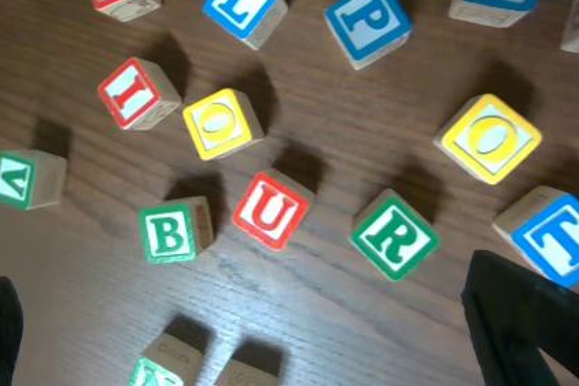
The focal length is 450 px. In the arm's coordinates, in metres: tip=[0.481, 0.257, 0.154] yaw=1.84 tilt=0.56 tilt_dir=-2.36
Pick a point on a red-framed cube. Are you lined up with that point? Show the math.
Red-framed cube: pixel (277, 199)
Going straight down, the gripper lands at: (313, 218)
Error right in the picture ≈ -0.013 m
Error up in the picture ≈ 0.012 m
Picture right, in the arm's axes = (cos(yaw), sin(yaw)) = (cos(1.84), sin(1.84)) = (-0.266, 0.964)
Picture up, in the arm's axes = (-sin(yaw), cos(yaw)) = (-0.964, -0.266)
Move = error right × picture right + error up × picture up = -0.013 × (-0.266, 0.964) + 0.012 × (-0.964, -0.266) = (-0.008, -0.016) m
New position = tip + move = (0.481, 0.257) + (-0.008, -0.016) = (0.473, 0.241) m
Length of the move = √((-0.008)² + (-0.016)²) = 0.018 m
Lined up (within 0.02 m)? 0.018 < 0.02, so yes
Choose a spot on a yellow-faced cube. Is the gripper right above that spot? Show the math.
Yellow-faced cube: pixel (487, 138)
Going straight down, the gripper lands at: (313, 218)
Error right in the picture ≈ 0.080 m
Error up in the picture ≈ 0.042 m
Picture right, in the arm's axes = (cos(yaw), sin(yaw)) = (cos(1.84), sin(1.84)) = (-0.266, 0.964)
Picture up, in the arm's axes = (-sin(yaw), cos(yaw)) = (-0.964, -0.266)
Move = error right × picture right + error up × picture up = 0.080 × (-0.266, 0.964) + 0.042 × (-0.964, -0.266) = (-0.062, 0.066) m
New position = tip + move = (0.481, 0.257) + (-0.062, 0.066) = (0.419, 0.323) m
Length of the move = √((-0.062)² + 0.066²) = 0.091 m
Lined up (within 0.02 m)? 0.091 ≥ 0.02, so no
